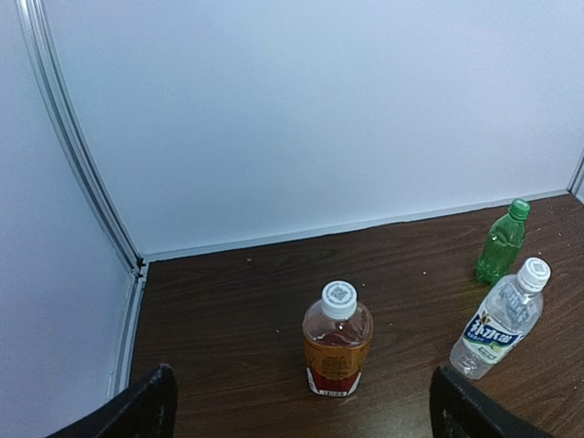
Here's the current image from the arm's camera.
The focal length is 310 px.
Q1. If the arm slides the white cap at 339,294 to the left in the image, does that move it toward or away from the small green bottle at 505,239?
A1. Away from.

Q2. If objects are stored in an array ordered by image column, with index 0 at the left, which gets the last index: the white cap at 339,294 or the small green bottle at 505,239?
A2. The small green bottle.

